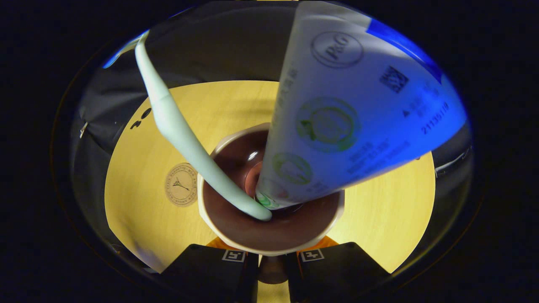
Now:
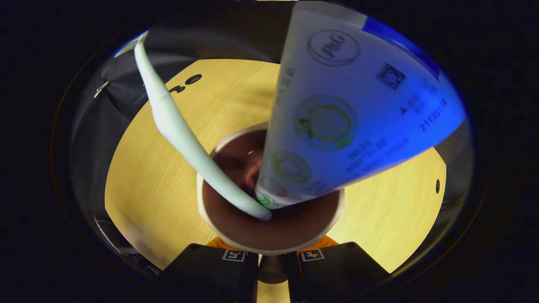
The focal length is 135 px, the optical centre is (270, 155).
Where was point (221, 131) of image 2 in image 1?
[157, 149]
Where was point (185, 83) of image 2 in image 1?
[141, 118]
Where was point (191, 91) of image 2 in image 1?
[144, 124]
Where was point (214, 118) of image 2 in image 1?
[154, 141]
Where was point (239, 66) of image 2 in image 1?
[173, 95]
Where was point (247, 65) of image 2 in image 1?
[178, 92]
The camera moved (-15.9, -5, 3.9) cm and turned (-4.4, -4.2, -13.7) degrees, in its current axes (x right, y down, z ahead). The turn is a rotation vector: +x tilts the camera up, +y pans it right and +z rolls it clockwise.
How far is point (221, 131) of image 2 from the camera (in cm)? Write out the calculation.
Match in image 1: (157, 149)
Lens distortion: too large to triangulate
Depth ≈ 21.9 cm
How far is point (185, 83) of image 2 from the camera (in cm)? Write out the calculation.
Match in image 1: (141, 118)
Lens distortion: too large to triangulate
Depth ≈ 28.2 cm
